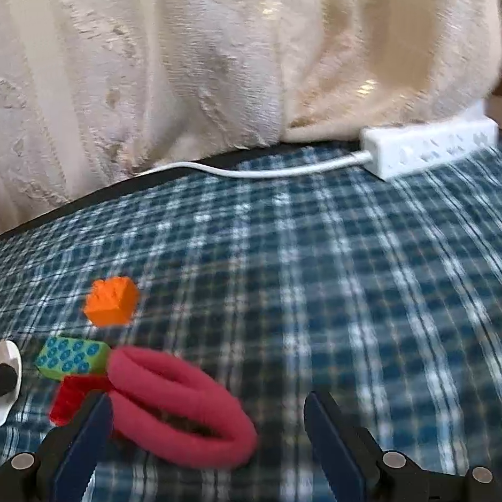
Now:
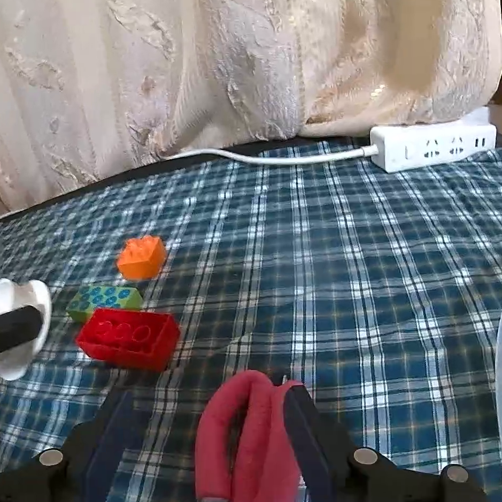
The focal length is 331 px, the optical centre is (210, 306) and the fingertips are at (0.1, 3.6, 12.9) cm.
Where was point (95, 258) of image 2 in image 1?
[65, 298]
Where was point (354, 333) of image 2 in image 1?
[354, 394]
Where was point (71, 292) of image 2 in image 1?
[41, 340]
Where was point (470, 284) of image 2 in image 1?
[485, 319]
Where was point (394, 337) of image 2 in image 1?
[401, 395]
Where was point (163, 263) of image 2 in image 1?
[135, 306]
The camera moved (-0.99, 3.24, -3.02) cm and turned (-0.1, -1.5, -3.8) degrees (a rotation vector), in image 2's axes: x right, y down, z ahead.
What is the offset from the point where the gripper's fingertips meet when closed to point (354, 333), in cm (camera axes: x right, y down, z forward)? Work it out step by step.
In image 1: (354, 394)
Lens distortion: too large to triangulate
Estimated depth ~ 17.8 cm
Right of the camera ~ 8.3 cm
Down from the camera ~ 1.6 cm
Offset = (right, down, depth) - fingertips = (8.3, 1.6, 17.8) - (0.1, 3.6, 12.9) = (8.2, -2.0, 4.9) cm
Between the fingers? no
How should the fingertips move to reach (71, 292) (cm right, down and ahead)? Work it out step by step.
In image 1: (41, 340)
Lens distortion: too large to triangulate
Estimated depth ~ 29.0 cm
Right of the camera ~ -13.0 cm
Down from the camera ~ -1.3 cm
Offset = (right, down, depth) - fingertips = (-13.0, -1.3, 29.0) - (0.1, 3.6, 12.9) = (-13.1, -4.9, 16.1) cm
Between the fingers? no
